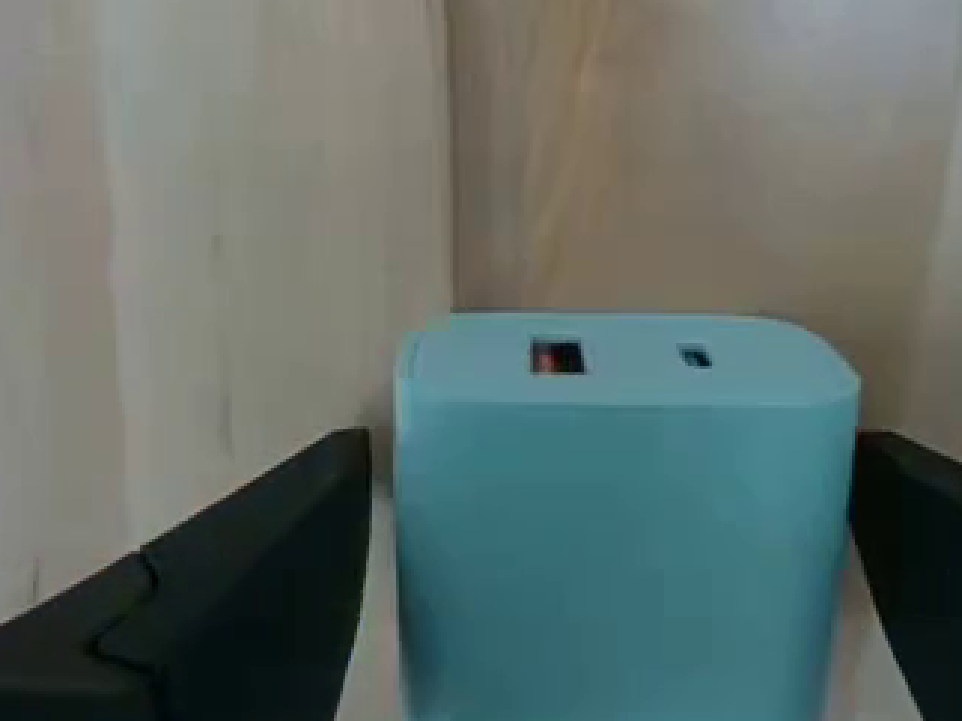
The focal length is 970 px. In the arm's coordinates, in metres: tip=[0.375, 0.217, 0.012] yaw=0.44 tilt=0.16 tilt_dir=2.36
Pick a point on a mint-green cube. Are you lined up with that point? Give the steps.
Mint-green cube: at (618, 561)
Spot straight below the gripper: (618, 472)
Gap right in the picture ≈ 0.000 m
Gap up in the picture ≈ 0.001 m
Picture right, in the arm's axes = (cos(yaw), sin(yaw)) = (cos(0.44), sin(0.44)) = (0.905, 0.426)
Picture up, in the arm's axes = (-sin(yaw), cos(yaw)) = (-0.426, 0.905)
Move = gap right × picture right + gap up × picture up = 0.000 × (0.905, 0.426) + 0.001 × (-0.426, 0.905) = (0.000, 0.001) m
New position = tip + move = (0.375, 0.217) + (0.000, 0.001) = (0.375, 0.218) m
Length of the move = √(0.000² + 0.001²) = 0.001 m
Lined up (within 0.02 m)? 0.001 < 0.02, so yes
